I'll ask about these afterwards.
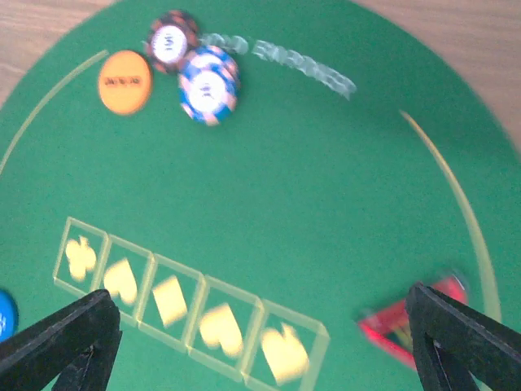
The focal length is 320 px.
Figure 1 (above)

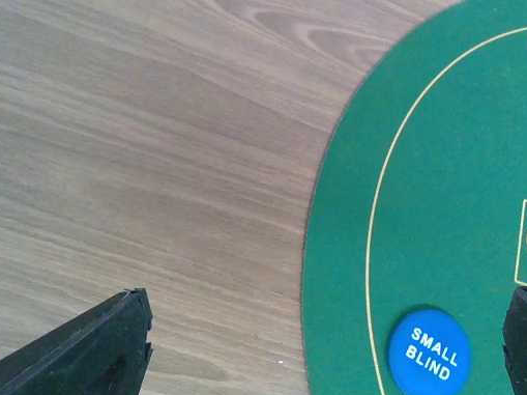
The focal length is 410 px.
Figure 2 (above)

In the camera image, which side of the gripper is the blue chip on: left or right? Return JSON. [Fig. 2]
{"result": "right"}
